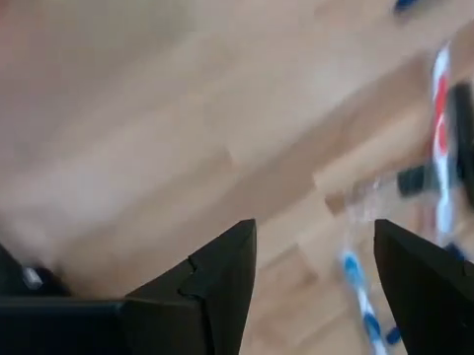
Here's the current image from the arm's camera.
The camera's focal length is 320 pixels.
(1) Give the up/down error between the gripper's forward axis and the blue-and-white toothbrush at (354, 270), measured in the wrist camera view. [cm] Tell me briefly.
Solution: About 12.3 cm down.
